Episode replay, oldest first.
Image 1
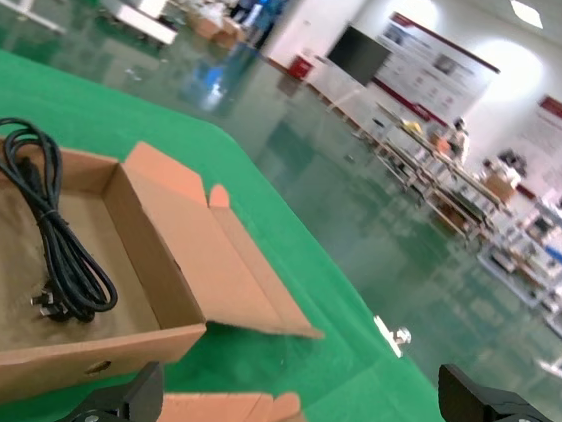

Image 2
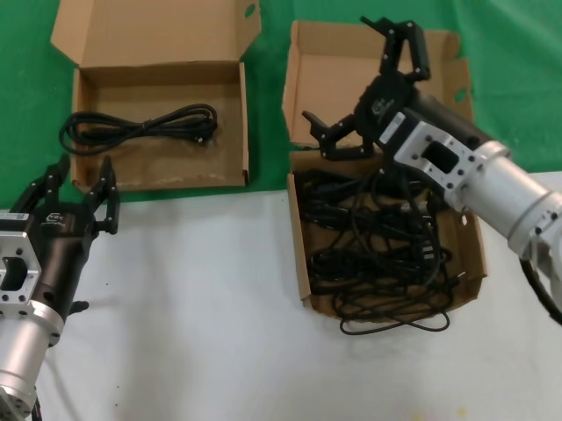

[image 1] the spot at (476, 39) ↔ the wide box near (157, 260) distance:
19.6 ft
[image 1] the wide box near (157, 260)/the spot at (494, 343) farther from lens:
the spot at (494, 343)
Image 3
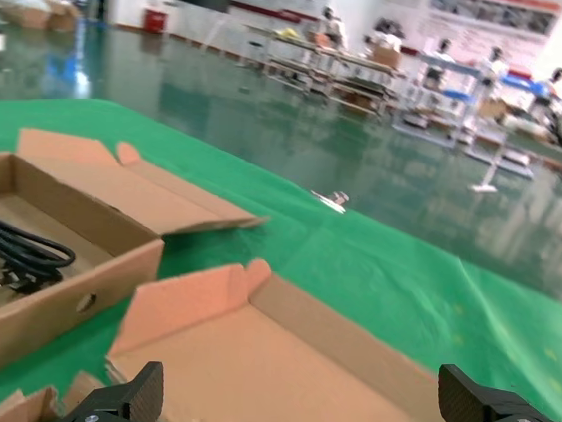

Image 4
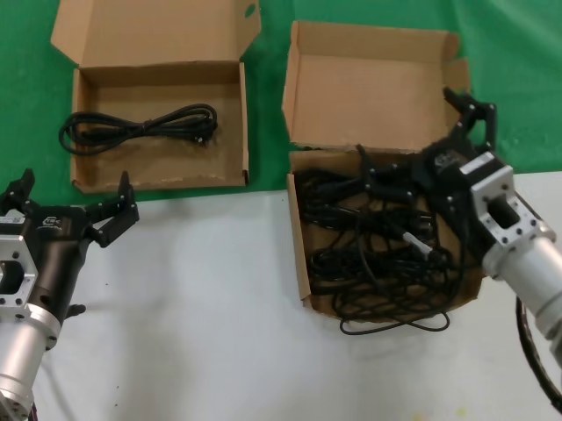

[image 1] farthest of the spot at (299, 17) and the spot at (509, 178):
the spot at (299, 17)
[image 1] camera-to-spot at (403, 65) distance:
18.4 ft
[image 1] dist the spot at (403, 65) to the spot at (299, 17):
6.9 ft
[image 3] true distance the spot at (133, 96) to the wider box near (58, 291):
12.0 ft
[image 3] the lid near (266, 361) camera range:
1.1 ft
